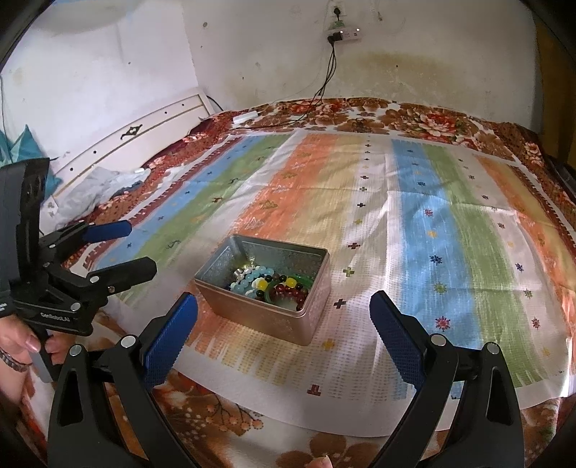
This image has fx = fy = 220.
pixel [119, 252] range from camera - 40.3 centimetres.
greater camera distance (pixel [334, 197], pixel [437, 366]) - Pixel [334, 197].
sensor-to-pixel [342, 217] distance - 39.5 centimetres.
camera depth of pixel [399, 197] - 41.2 centimetres.
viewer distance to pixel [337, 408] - 16.1 centimetres.
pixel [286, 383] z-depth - 19.2 centimetres.
